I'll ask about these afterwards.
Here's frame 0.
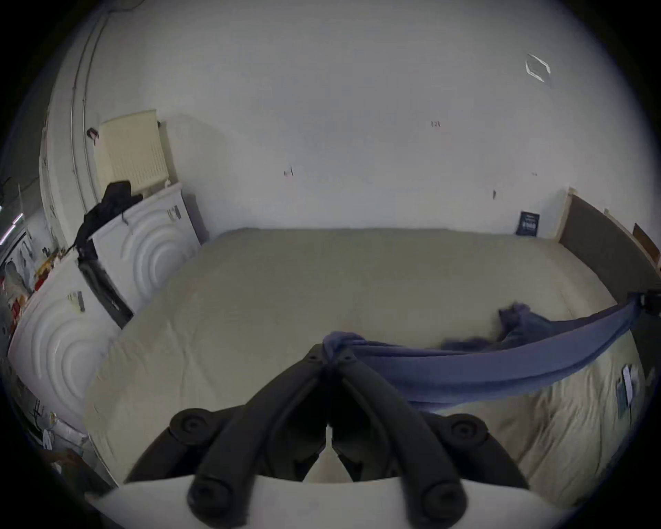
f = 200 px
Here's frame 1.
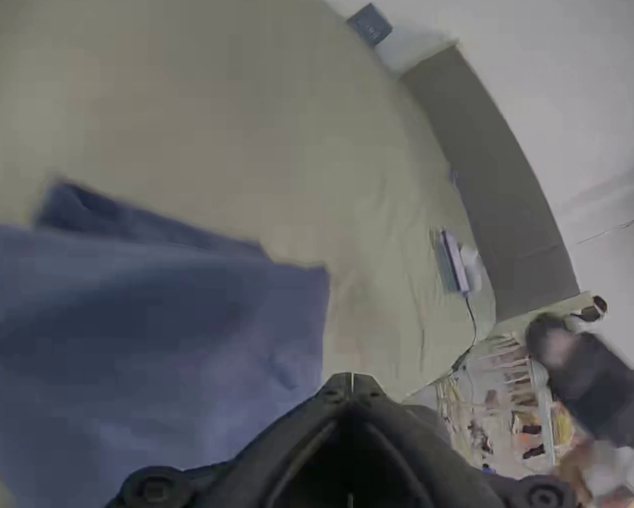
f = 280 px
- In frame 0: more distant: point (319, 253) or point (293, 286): point (319, 253)
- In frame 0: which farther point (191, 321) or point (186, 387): point (191, 321)
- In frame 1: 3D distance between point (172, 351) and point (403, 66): 139.7 cm
